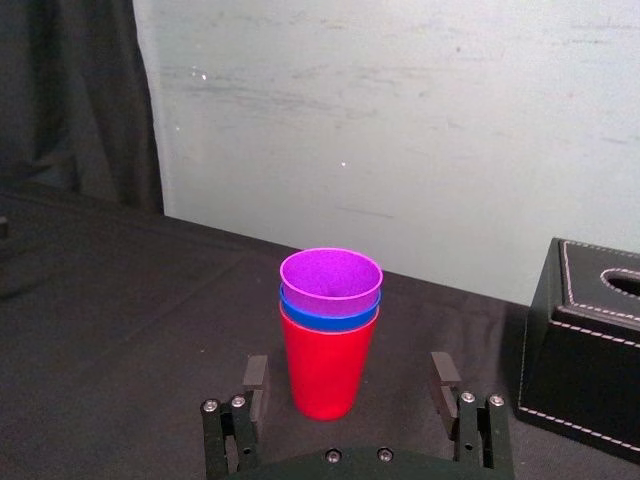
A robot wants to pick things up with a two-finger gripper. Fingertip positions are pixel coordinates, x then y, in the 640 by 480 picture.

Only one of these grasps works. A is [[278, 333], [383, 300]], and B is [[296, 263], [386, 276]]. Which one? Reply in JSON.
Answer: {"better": "A", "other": "misses"}

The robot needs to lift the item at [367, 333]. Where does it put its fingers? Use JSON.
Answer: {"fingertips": [[265, 302], [393, 310]]}

